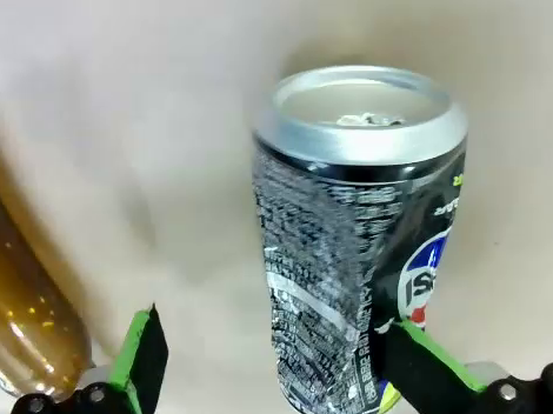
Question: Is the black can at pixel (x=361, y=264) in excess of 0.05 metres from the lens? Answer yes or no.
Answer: yes

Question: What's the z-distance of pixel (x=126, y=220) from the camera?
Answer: 0.154 metres

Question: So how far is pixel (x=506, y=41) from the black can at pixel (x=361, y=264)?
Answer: 0.080 metres

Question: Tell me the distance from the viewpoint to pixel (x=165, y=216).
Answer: 0.152 metres

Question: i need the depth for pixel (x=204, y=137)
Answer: 0.133 metres

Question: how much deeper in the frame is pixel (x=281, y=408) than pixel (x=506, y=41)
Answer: 0.114 metres

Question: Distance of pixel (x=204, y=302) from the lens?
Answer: 0.176 metres

